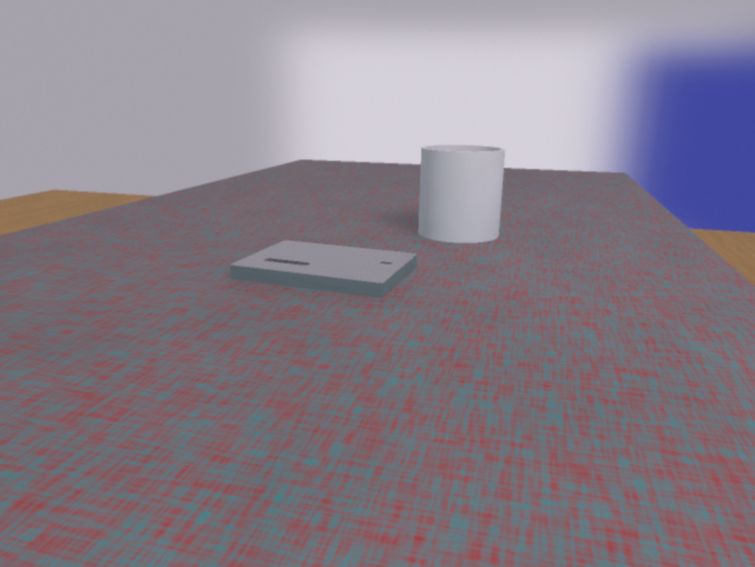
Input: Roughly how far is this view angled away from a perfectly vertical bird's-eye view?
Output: 72 degrees
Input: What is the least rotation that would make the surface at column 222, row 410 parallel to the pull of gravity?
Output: 90 degrees
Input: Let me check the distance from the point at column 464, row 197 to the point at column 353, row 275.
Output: 6.7 in
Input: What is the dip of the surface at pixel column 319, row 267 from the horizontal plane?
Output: 0 degrees
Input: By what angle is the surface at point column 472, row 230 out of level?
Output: 90 degrees
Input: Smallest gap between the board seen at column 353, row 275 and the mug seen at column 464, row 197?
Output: 3.5 in
